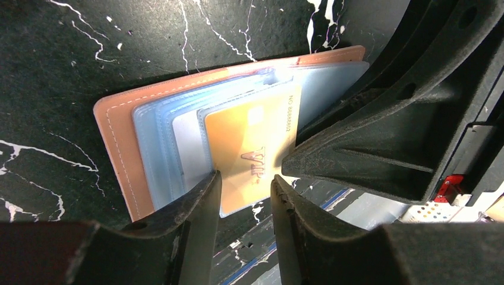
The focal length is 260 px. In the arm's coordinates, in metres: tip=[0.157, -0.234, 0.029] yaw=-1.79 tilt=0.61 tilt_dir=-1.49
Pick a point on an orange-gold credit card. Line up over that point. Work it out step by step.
Orange-gold credit card: pixel (243, 143)
Going straight down, the gripper lands at: (237, 168)
Offset right in the picture ≈ 0.004 m
Offset up in the picture ≈ 0.017 m
Picture right, in the arm's axes = (cos(yaw), sin(yaw)) = (cos(-1.79), sin(-1.79)) = (-0.217, -0.976)
Picture up, in the arm's axes = (-sin(yaw), cos(yaw)) = (0.976, -0.217)
Move = offset right × picture right + offset up × picture up = 0.004 × (-0.217, -0.976) + 0.017 × (0.976, -0.217) = (0.016, -0.008) m
Goal = tip + move = (0.157, -0.234) + (0.016, -0.008) = (0.173, -0.242) m
Distance to move = √(0.016² + (-0.008)²) = 0.018 m
Lined up before moving (within 0.02 m)? 0.018 < 0.02, so yes
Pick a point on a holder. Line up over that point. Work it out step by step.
Holder: pixel (152, 142)
Going straight down, the gripper lands at: (237, 168)
Offset right in the picture ≈ -0.041 m
Offset up in the picture ≈ 0.039 m
Picture right, in the arm's axes = (cos(yaw), sin(yaw)) = (cos(-1.79), sin(-1.79)) = (-0.217, -0.976)
Picture up, in the arm's axes = (-sin(yaw), cos(yaw)) = (0.976, -0.217)
Move = offset right × picture right + offset up × picture up = -0.041 × (-0.217, -0.976) + 0.039 × (0.976, -0.217) = (0.047, 0.032) m
Goal = tip + move = (0.157, -0.234) + (0.047, 0.032) = (0.204, -0.202) m
Distance to move = √(0.047² + 0.032²) = 0.057 m
Lined up before moving (within 0.02 m)? 0.057 ≥ 0.02, so no
